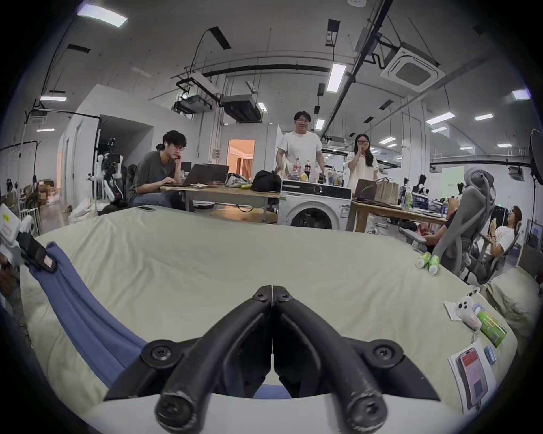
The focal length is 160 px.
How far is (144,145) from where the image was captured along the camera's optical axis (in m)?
3.615

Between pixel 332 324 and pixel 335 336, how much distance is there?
27.1cm

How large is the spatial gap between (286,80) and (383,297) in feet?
23.864

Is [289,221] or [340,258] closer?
[340,258]

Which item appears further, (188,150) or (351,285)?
(188,150)

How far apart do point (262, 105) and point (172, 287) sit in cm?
850.5

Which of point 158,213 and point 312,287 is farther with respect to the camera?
point 158,213

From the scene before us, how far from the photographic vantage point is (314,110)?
6548 millimetres

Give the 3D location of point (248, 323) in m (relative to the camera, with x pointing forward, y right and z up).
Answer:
(0.071, -0.012, -0.055)

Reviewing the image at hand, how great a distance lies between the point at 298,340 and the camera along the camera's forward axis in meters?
0.062

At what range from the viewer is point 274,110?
6.914 m

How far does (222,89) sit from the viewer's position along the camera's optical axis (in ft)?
14.870

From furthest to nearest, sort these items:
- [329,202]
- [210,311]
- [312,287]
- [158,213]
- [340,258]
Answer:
[329,202], [158,213], [340,258], [312,287], [210,311]

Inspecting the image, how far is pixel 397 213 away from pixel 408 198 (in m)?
0.309

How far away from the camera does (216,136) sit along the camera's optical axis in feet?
18.466

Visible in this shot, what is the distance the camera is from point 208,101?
4.669m

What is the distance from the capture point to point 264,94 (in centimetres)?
595.0

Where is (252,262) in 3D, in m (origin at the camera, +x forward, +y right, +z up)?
(0.486, -0.059, -0.143)

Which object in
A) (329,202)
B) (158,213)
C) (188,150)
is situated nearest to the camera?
(158,213)

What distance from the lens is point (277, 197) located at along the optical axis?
4.083 ft

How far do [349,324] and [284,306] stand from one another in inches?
11.01

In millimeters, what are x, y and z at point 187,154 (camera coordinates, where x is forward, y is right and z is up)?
(5167, -3128, 2346)

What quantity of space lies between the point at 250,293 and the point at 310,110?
8489 millimetres
